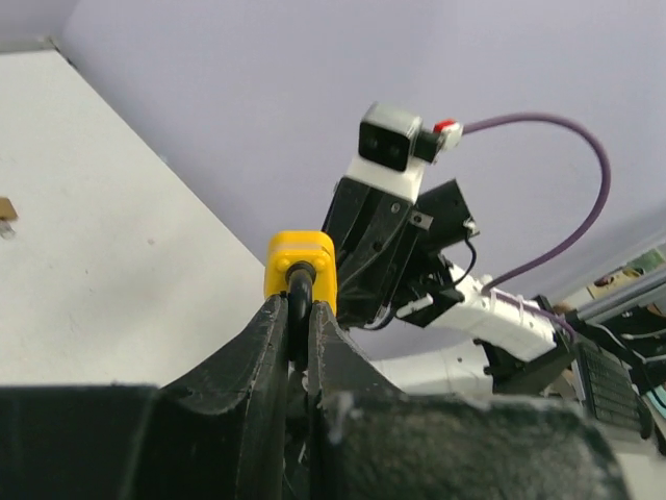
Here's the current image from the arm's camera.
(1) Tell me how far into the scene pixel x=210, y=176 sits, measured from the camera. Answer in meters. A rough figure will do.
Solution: Approx. 0.91 m.
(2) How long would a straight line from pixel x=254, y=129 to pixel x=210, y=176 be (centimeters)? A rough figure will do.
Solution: Approx. 14 cm.
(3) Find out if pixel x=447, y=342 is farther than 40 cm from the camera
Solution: Yes.
